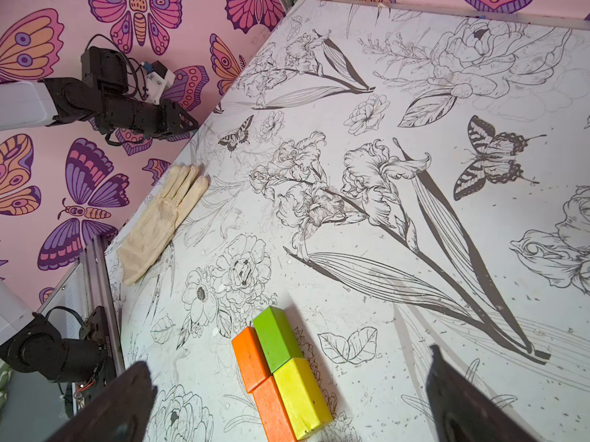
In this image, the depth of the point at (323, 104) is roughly 45.5 cm.
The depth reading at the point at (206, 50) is 63.7 cm.
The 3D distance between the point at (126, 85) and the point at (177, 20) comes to 18.0 cm.
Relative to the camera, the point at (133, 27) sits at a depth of 54.2 cm.
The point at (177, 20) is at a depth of 57.6 cm.
